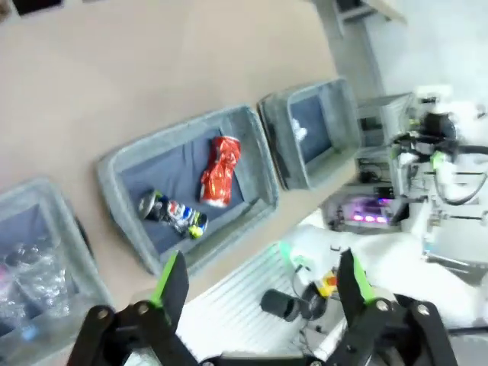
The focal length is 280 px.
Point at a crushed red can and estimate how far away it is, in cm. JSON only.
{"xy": [216, 194], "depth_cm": 47.8}
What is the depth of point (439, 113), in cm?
47.4
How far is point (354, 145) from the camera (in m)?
0.766
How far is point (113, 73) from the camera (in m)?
0.393
